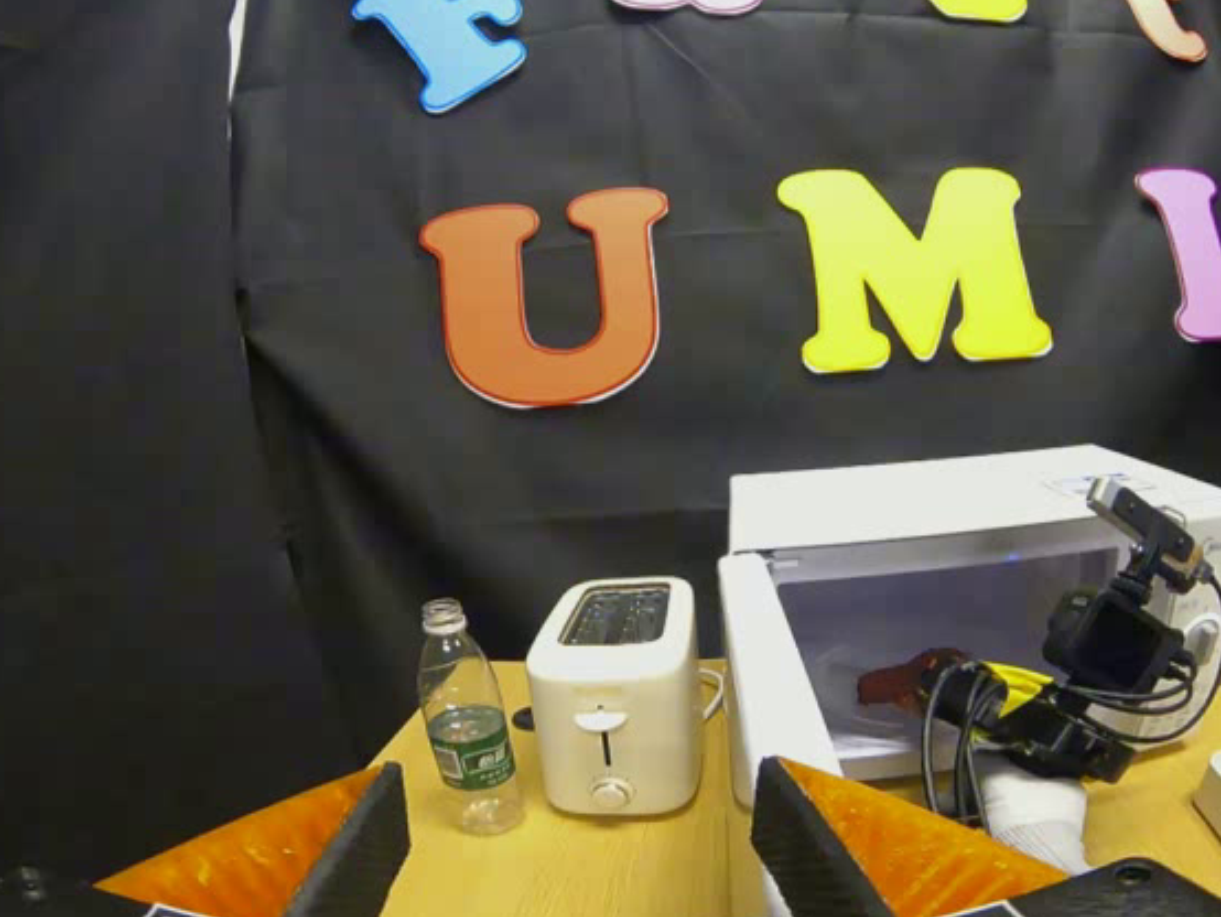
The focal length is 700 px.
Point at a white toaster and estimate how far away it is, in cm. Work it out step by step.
Position in the image: (609, 660)
Edges: (532, 703), (697, 692)
Span in the image = sqrt((697 - 532)**2 + (703 - 692)**2) = 165 px
Actual span ~ 11.5 cm
Depth = focal length * actual span / span in the image = 700 * 11.5 / 165 = 48.8 cm
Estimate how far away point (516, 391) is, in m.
0.841
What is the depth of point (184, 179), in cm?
71.0
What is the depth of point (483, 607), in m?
0.869
